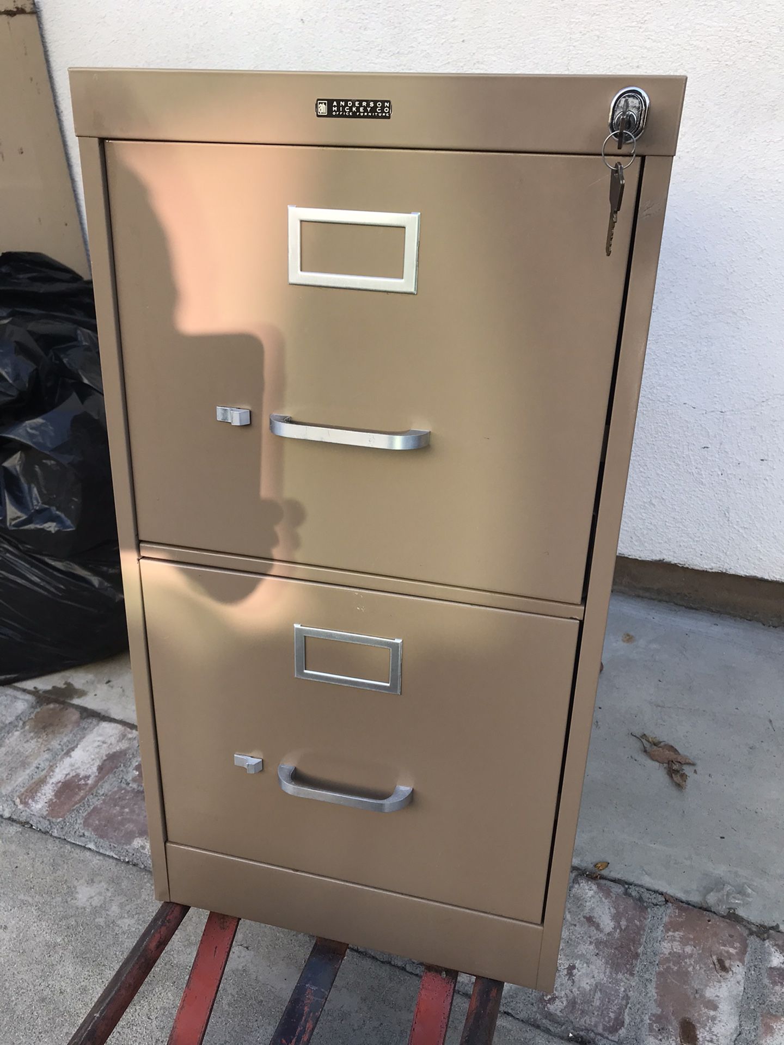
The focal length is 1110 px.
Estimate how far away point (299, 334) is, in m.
0.782
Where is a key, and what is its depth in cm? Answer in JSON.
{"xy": [614, 203], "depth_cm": 69.9}
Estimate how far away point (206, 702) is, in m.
0.928
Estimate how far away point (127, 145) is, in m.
0.764
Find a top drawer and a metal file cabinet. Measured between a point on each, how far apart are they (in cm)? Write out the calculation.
Top drawer: at (370, 355), depth: about 77.7 cm
Metal file cabinet: at (372, 477), depth: about 81.0 cm
Offset in the image plane: about 8.4 cm
Depth offset = 81.0 - 77.7 = 3.3 cm
Straight-line distance = sqrt(offset in the image plane^2 + depth offset^2) = sqrt(8.4^2 + 3.3^2) = 9.0 cm
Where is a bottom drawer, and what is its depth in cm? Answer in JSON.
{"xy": [362, 732], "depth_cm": 90.2}
